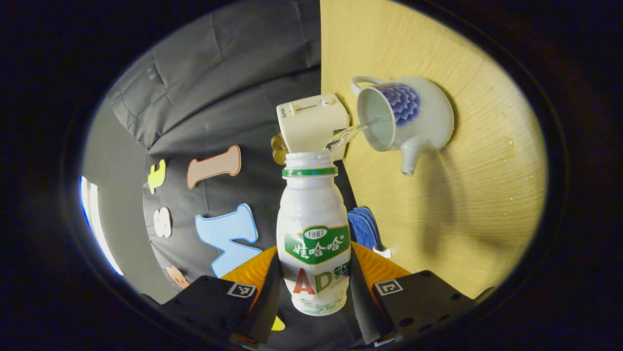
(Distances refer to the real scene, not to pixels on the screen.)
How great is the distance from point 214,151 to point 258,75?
46.8 centimetres

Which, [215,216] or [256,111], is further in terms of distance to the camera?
[256,111]

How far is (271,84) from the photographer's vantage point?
61.8cm

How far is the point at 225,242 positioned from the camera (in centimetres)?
49.3

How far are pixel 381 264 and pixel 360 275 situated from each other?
2.0cm

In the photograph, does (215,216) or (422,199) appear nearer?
(422,199)

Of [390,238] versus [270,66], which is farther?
[270,66]

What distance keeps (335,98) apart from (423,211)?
349mm

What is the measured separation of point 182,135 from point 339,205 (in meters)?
0.996

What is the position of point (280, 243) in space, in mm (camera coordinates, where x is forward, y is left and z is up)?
(104, 22, -54)

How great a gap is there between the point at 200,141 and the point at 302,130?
25.02 inches

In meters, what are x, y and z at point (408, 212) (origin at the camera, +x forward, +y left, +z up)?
(0.254, -0.190, -0.074)

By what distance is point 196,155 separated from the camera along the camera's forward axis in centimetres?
61.8

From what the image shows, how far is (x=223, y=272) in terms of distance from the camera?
46.2cm

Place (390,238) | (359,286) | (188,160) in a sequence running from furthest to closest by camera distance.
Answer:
(188,160), (390,238), (359,286)

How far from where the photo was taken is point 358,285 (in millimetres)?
71

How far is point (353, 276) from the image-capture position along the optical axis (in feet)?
0.290

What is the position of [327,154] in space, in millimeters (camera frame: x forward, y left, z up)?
(105, -12, 19)

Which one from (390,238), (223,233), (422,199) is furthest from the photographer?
(223,233)

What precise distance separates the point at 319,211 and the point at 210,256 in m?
0.683

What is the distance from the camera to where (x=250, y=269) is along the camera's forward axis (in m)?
0.089

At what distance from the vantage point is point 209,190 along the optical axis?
0.559 metres

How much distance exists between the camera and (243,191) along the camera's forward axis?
0.546 m
